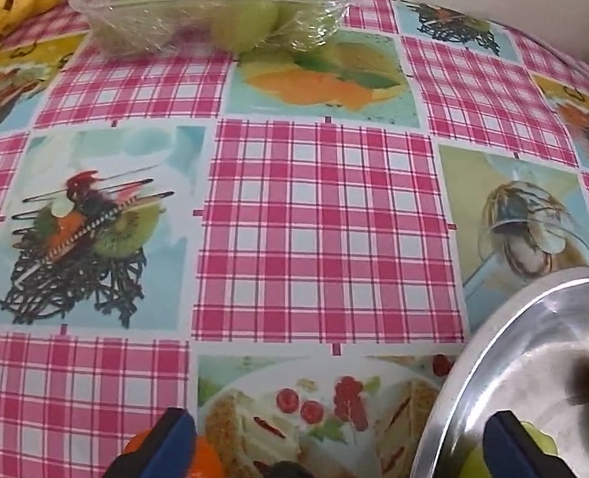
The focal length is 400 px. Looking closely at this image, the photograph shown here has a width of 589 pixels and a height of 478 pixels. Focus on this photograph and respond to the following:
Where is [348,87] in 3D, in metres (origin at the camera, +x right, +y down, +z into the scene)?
(0.032, -0.098, 0.244)

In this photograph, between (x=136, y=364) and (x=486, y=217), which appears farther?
(x=486, y=217)

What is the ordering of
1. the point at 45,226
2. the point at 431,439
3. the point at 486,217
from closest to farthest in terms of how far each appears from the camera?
1. the point at 431,439
2. the point at 45,226
3. the point at 486,217

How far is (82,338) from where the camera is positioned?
15.7 centimetres

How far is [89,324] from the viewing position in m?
0.161

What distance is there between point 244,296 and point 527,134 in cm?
22.2

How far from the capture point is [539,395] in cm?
15.9

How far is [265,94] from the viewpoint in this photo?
0.233 m

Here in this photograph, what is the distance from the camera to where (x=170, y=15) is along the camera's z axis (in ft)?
0.690

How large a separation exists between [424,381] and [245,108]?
17.5cm

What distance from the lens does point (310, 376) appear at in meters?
0.158

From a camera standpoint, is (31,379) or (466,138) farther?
(466,138)

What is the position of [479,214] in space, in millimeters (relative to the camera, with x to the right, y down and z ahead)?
(102, -16, 207)

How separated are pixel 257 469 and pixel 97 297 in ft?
0.340

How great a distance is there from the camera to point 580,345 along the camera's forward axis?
0.170m

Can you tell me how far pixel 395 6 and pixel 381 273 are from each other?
26.9 cm

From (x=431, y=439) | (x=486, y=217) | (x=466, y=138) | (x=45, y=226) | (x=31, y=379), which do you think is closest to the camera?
(x=431, y=439)

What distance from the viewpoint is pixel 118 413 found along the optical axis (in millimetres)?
144

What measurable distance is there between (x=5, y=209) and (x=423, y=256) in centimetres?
23.0

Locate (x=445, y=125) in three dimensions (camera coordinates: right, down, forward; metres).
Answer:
(0.093, -0.075, 0.235)

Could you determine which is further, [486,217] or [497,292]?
[486,217]

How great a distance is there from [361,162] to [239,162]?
0.065 m

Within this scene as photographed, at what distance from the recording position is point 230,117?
22.2 centimetres
